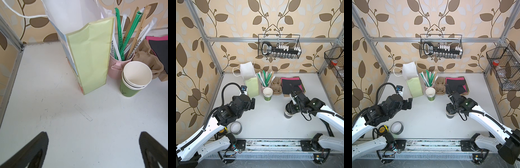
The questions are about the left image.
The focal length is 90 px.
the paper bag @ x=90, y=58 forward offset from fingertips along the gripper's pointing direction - 19.0 cm
